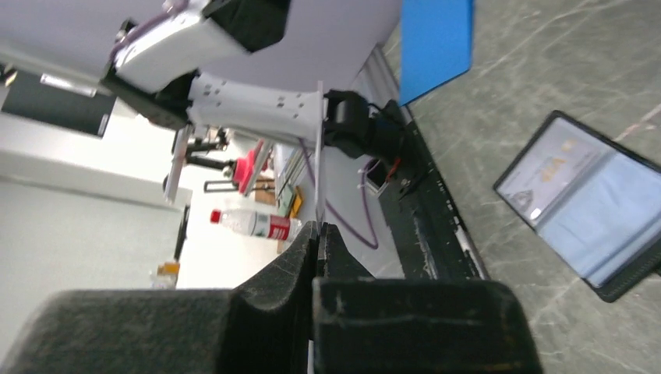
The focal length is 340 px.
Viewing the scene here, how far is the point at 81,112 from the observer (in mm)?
872

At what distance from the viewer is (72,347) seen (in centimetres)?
3.0

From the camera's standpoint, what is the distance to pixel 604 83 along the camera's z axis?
311 millimetres

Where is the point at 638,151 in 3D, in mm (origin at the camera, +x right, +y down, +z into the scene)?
(248, -28, 275)

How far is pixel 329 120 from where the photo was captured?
0.488 metres

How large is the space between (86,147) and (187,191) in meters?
0.919

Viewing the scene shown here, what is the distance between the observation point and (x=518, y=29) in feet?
1.361

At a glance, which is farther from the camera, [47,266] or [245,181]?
[47,266]

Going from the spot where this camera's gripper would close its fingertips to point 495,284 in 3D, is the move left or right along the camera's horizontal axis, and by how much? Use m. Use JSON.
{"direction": "right", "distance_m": 0.022}

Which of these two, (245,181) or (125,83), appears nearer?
(125,83)

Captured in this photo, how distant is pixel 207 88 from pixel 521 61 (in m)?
0.405

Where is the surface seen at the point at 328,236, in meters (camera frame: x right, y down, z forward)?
(-0.003, 0.018, 0.118)

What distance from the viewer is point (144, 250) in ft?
9.655

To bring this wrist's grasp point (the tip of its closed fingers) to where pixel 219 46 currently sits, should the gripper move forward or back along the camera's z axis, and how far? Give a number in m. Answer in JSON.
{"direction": "forward", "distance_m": 0.177}

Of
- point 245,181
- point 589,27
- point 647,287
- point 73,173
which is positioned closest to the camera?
point 647,287

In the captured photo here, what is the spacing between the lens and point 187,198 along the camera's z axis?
327.3 cm

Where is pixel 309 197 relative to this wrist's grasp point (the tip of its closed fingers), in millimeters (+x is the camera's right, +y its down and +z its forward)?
(-67, 13, 742)

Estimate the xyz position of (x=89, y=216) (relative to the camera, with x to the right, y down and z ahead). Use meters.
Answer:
(-2.156, 0.275, 2.917)

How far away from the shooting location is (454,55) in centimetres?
50.5

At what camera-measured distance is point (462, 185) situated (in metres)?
0.436

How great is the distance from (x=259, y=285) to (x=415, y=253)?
42.5 centimetres

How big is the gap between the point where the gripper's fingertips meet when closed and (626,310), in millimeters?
265

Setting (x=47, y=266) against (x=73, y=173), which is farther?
(x=73, y=173)

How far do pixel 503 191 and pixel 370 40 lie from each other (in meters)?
0.508

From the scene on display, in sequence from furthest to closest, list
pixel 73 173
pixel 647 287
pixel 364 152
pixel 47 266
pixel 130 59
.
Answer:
pixel 73 173
pixel 47 266
pixel 364 152
pixel 130 59
pixel 647 287

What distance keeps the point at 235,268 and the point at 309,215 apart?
2279 mm

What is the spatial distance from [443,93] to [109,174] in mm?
3268
